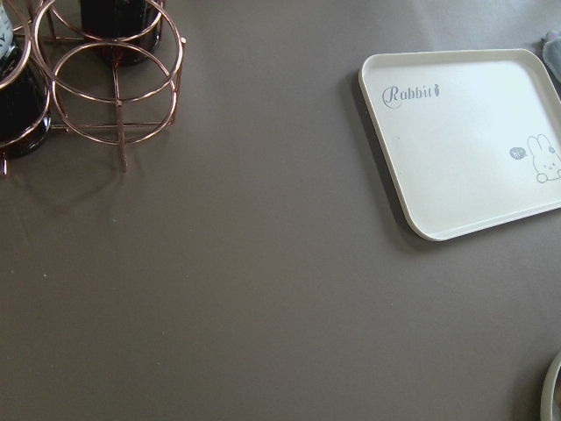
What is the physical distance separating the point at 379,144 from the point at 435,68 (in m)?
0.15

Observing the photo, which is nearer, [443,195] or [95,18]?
[95,18]

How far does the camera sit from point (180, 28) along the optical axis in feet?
1.33

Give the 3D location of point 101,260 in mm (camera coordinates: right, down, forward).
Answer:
(-143, 38, 324)

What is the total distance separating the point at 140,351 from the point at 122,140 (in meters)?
0.17

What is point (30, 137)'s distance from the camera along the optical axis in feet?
0.99

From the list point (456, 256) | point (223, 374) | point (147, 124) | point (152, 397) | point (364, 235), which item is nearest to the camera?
point (152, 397)

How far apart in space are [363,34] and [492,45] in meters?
0.21

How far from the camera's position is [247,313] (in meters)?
0.35

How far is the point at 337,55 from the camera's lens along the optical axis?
462 mm

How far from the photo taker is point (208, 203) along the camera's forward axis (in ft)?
1.20

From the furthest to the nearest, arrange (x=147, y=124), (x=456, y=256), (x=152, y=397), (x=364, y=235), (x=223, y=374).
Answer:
1. (x=456, y=256)
2. (x=364, y=235)
3. (x=147, y=124)
4. (x=223, y=374)
5. (x=152, y=397)

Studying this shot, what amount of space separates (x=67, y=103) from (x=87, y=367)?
0.22m

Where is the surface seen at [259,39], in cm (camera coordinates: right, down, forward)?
(-2.3, -18.5, 43.4)

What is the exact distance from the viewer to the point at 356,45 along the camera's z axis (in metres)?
0.48

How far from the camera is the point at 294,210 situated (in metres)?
0.39

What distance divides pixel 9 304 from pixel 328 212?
0.28 meters

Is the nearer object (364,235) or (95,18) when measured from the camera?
(95,18)

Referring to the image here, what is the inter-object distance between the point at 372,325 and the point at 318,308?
0.188 feet

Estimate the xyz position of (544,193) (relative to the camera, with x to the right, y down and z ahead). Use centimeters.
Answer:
(33.0, -2.4, 50.9)

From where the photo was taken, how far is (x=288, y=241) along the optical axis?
0.38 m

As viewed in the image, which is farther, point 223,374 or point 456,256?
point 456,256

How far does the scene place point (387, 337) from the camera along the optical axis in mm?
386
